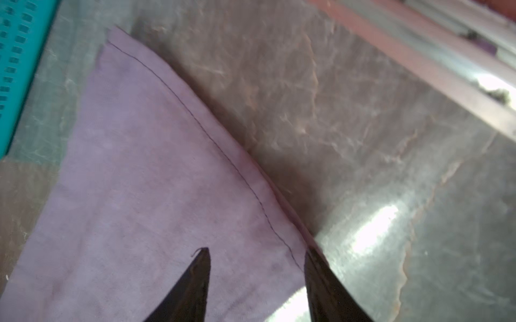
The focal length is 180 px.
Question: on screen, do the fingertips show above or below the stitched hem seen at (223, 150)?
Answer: Below.

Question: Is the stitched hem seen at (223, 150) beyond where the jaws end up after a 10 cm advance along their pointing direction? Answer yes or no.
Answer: No.

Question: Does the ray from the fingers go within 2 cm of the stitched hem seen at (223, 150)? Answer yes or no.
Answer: No.

